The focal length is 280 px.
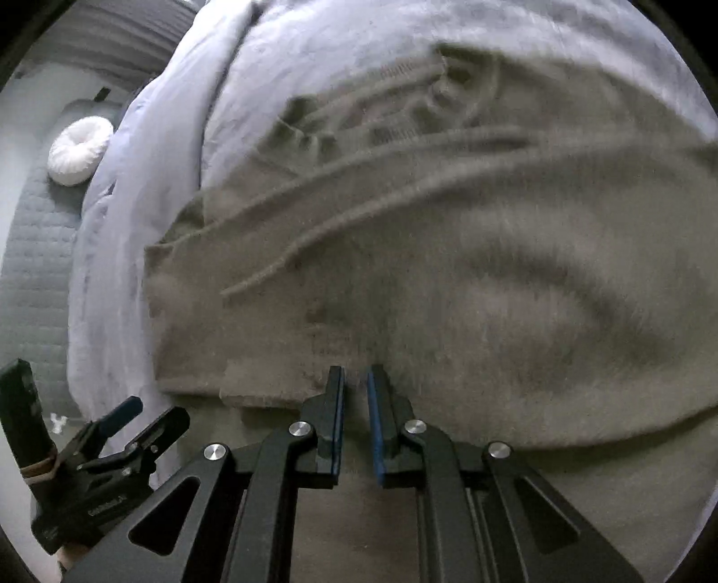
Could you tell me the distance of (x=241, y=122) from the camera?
0.214 meters

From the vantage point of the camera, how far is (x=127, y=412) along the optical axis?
201 millimetres

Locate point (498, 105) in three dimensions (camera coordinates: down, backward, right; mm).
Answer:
(-107, -102, 79)

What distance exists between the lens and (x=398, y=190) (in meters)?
0.124

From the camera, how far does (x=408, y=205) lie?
12.1 centimetres

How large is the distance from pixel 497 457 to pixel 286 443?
0.061 m

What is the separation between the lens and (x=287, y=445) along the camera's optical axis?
0.229 ft

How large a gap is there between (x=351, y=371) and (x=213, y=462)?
0.077 meters

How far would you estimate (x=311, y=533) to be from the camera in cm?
12.4

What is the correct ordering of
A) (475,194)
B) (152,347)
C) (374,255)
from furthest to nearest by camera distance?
(152,347) > (374,255) > (475,194)

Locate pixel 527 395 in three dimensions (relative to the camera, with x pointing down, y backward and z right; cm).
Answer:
(3.5, -8.8, 6.9)

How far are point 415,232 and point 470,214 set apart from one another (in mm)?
27

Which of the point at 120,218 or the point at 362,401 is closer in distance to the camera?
the point at 362,401

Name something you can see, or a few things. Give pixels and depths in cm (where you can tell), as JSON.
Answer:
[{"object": "sweater", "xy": [448, 291], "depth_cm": 11.0}, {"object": "quilted grey cover", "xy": [32, 278]}]

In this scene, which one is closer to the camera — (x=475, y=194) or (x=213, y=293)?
(x=475, y=194)

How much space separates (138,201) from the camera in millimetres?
273

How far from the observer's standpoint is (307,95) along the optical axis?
0.554ft

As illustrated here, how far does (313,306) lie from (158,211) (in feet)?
0.861
